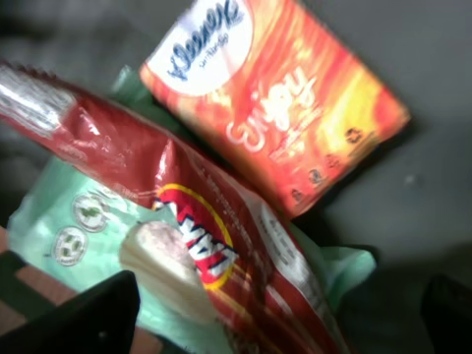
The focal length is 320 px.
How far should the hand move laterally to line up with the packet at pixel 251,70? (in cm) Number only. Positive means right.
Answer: -0.8
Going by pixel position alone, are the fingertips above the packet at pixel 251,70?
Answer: no
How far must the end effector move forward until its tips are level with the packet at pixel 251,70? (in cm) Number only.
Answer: 3.4
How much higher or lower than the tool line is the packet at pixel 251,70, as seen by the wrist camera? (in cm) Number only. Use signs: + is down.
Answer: -5.8
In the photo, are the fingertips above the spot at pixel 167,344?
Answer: yes
